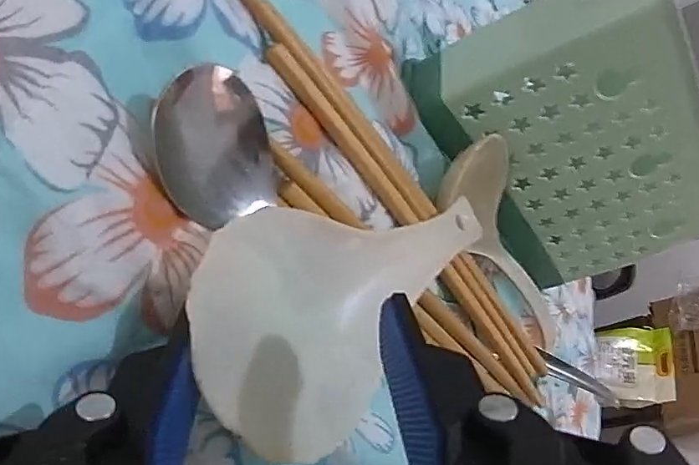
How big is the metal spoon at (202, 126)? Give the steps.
Physical size ~ 3.8 cm
Edges: (181, 74), (238, 216)
Apparent size = sqrt((238 - 181)**2 + (216 - 74)**2) = 153 px
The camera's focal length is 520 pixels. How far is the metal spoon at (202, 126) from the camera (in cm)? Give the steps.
Depth = focal length * physical size / apparent size = 520 * 3.8 / 153 = 12.9 cm
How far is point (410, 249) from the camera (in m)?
0.17
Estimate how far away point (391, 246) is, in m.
0.16
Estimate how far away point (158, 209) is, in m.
0.12
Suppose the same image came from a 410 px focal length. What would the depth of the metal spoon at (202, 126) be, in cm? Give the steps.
Depth = focal length * physical size / apparent size = 410 * 3.8 / 153 = 10.2 cm
